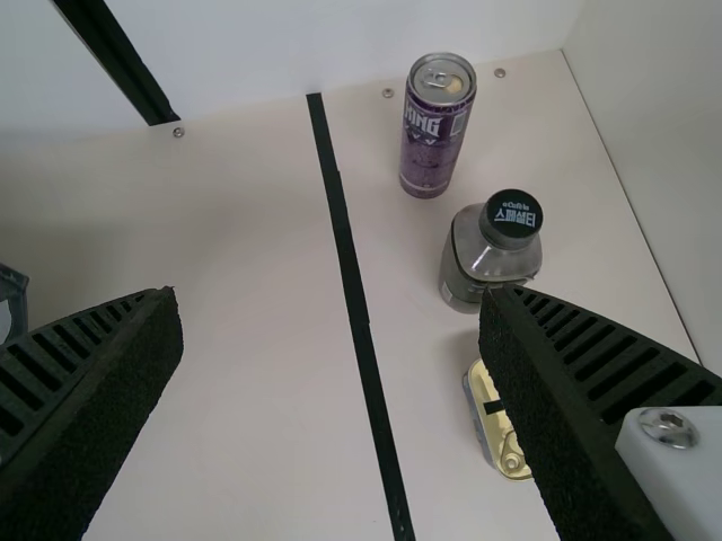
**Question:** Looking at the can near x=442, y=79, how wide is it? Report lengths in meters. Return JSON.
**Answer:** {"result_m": 0.053}

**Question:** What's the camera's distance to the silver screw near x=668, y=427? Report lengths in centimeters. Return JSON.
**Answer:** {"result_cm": 5.7}

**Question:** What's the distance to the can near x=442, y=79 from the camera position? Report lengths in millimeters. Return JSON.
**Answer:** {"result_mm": 353}

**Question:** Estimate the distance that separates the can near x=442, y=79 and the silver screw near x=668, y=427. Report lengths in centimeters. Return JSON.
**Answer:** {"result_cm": 34.3}

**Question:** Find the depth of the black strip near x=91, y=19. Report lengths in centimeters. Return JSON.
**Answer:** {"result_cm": 39.8}

